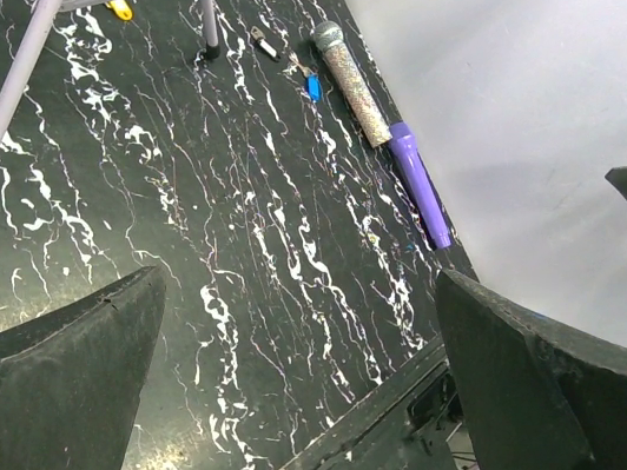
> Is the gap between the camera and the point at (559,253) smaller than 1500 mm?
Yes.
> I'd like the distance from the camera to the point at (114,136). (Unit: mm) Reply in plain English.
The depth at the point at (114,136) is 474 mm.
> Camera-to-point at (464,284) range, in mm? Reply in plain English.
As far as I can tell, the point at (464,284) is 126 mm from the camera.
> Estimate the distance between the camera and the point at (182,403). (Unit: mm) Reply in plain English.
Relative to the camera, the point at (182,403) sits at a depth of 426 mm.
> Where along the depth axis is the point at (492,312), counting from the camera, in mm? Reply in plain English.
The camera is separated from the point at (492,312) by 106 mm.
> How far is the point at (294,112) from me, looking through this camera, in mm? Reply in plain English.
Looking through the camera, the point at (294,112) is about 690 mm away.
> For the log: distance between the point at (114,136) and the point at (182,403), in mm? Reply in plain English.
The distance from the point at (114,136) to the point at (182,403) is 277 mm.
